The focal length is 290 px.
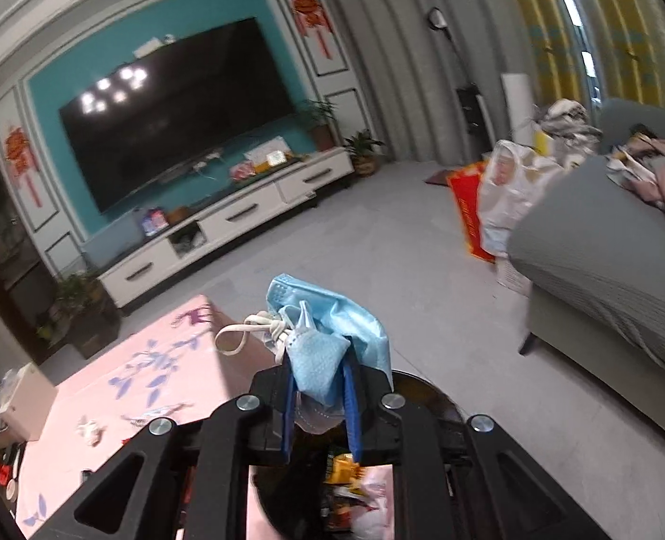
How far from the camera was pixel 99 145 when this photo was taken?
1433mm

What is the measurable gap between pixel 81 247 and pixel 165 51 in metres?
1.522

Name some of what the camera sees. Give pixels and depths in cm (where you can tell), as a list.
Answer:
- TV cabinet (230,220): 186.6 cm
- crumpled blue face mask (325,324)
- grey sofa (611,268)

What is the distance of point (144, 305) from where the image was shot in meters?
1.774

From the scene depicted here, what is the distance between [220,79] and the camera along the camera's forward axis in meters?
1.684

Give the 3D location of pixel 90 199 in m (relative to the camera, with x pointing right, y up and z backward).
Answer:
(-1.769, 0.529, -1.553)

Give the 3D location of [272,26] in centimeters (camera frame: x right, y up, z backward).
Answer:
(-45.5, 195.5, -169.9)

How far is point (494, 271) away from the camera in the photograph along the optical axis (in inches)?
38.12

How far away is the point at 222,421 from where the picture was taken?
0.067 metres

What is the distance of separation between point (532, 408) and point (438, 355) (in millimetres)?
320

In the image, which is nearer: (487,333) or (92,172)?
(487,333)

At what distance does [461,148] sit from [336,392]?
2.188 m

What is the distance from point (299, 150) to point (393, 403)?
7.707 feet

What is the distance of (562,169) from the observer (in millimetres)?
639

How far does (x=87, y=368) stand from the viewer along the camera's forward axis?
20.61 inches

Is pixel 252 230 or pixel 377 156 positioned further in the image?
pixel 377 156

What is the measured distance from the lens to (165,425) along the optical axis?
0.201 feet

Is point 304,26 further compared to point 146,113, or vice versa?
point 304,26
